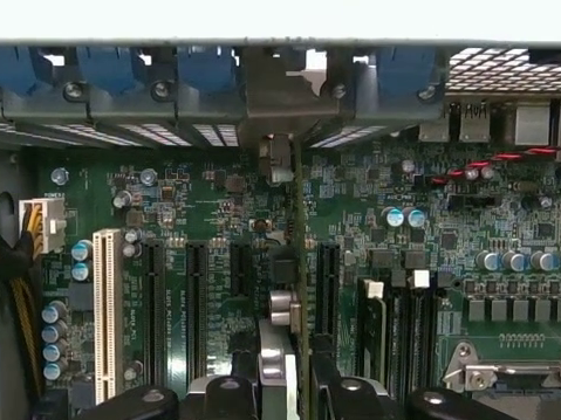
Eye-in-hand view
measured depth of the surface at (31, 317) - 19.9 cm.
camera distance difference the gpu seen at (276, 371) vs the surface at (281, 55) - 2.6 cm.
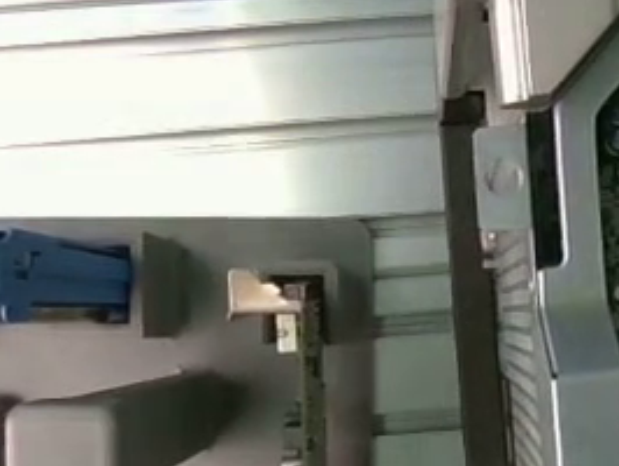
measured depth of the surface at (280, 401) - 36.6 cm.
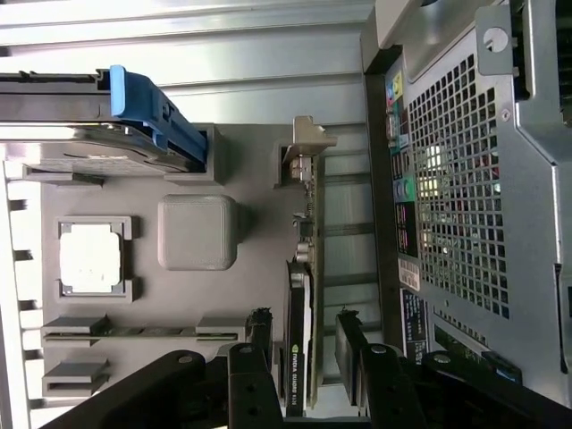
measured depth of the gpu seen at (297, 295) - 19.8 cm.
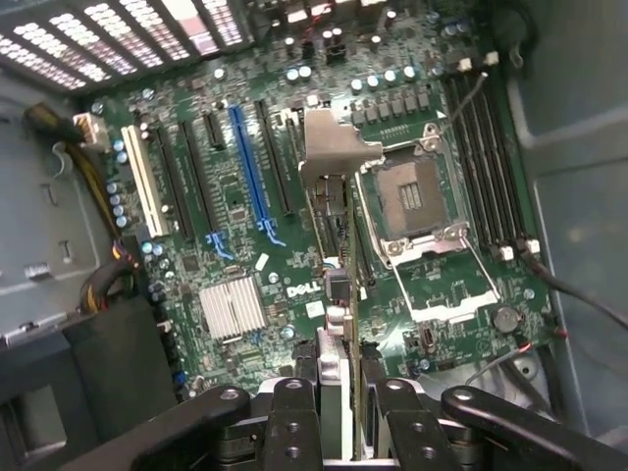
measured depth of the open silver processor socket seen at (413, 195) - 30.2 cm.
